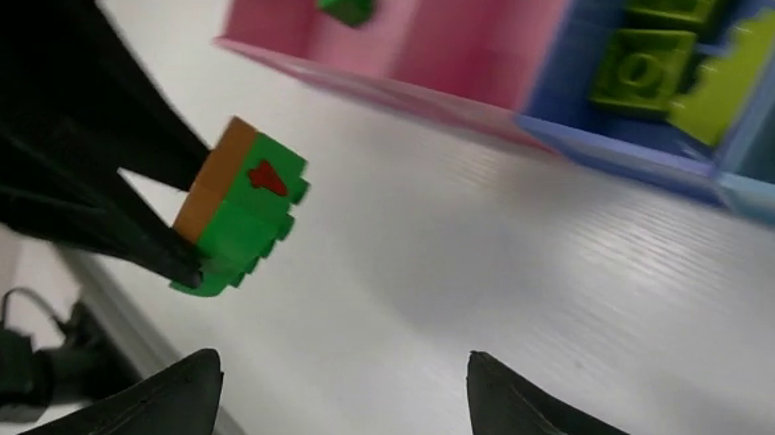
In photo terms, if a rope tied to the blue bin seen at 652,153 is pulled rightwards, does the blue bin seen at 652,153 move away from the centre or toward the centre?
Away from the centre.

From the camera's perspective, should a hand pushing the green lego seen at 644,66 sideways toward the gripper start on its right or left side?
Right.

